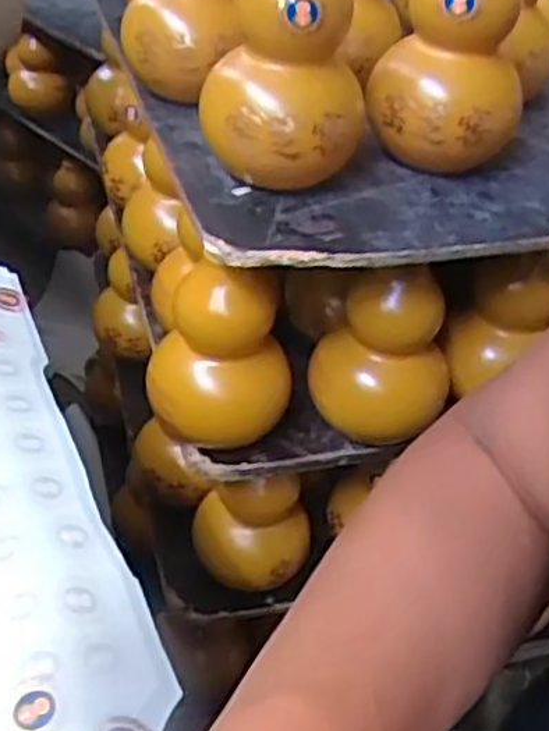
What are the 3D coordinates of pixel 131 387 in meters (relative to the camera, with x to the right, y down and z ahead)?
(-0.157, 0.025, 0.968)

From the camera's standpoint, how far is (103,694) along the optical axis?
1.227 ft

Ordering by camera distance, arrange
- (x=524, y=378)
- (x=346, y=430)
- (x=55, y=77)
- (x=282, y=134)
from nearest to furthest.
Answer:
1. (x=524, y=378)
2. (x=282, y=134)
3. (x=346, y=430)
4. (x=55, y=77)

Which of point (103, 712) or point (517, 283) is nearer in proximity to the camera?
point (103, 712)

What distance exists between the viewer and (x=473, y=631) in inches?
12.23

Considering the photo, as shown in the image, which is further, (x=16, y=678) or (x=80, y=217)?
(x=80, y=217)

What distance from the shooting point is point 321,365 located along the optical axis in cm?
63.9

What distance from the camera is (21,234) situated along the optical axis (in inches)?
53.53

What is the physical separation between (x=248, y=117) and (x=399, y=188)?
4.88 inches

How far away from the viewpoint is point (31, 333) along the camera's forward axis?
22.22 inches

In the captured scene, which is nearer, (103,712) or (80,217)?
(103,712)

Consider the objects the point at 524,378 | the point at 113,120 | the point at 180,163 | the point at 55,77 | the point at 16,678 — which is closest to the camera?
the point at 524,378

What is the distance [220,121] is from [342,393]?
0.681 ft

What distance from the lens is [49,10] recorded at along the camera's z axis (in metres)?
1.322

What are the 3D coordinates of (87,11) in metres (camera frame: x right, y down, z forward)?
(-0.285, -0.538, 1.336)

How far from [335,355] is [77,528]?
25.7 cm

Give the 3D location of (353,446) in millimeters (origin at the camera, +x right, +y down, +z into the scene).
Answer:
(58, 60, 651)

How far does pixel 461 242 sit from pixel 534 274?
120mm

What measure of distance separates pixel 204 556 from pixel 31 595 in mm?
379

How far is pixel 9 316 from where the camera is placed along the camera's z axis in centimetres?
57.5

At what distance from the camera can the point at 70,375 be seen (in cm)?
139.6

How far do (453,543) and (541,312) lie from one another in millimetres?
355

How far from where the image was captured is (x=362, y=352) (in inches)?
24.81
